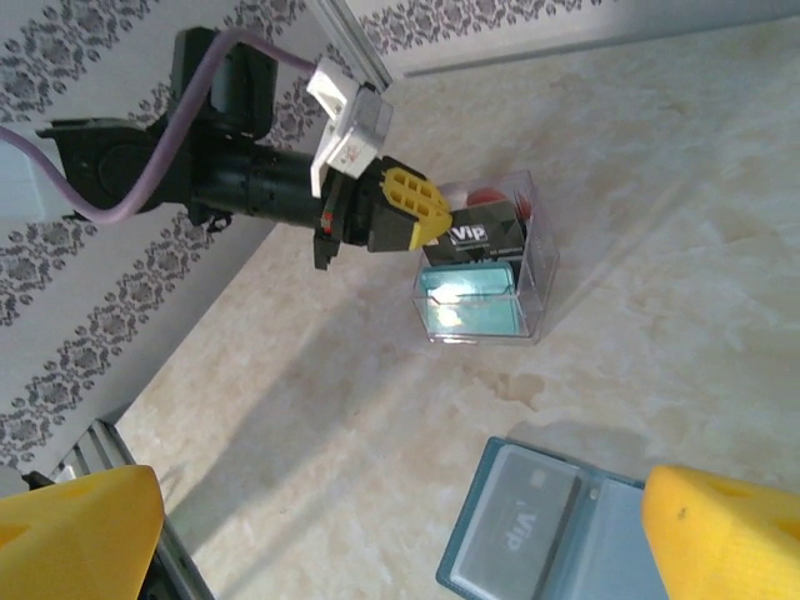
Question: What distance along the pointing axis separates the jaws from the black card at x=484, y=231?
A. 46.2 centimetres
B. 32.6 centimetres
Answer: B

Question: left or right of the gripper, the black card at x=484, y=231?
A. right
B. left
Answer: A

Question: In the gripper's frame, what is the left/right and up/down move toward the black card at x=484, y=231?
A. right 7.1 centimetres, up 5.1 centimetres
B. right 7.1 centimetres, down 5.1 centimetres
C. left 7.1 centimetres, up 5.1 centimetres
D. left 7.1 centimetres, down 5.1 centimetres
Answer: B

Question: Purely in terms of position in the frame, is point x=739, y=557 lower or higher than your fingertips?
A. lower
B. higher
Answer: A

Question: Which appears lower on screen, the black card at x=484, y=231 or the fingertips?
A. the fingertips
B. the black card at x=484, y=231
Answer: A

